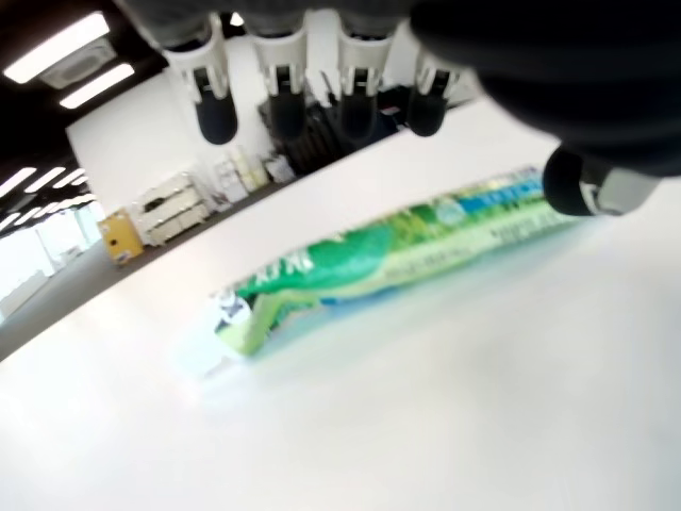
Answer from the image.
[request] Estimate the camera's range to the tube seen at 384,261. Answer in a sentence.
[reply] In this image, the depth of the tube seen at 384,261 is roughly 14.0 centimetres.
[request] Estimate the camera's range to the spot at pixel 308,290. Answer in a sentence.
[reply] In this image, the depth of the spot at pixel 308,290 is roughly 14.0 centimetres.
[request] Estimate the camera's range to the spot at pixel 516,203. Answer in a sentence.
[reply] In this image, the depth of the spot at pixel 516,203 is roughly 13.8 centimetres.
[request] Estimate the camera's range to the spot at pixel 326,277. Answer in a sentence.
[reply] In this image, the depth of the spot at pixel 326,277 is roughly 13.9 centimetres.
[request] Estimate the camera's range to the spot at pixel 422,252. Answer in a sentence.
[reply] In this image, the depth of the spot at pixel 422,252 is roughly 14.0 centimetres.
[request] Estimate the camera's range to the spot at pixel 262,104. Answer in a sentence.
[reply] In this image, the depth of the spot at pixel 262,104 is roughly 558.9 centimetres.
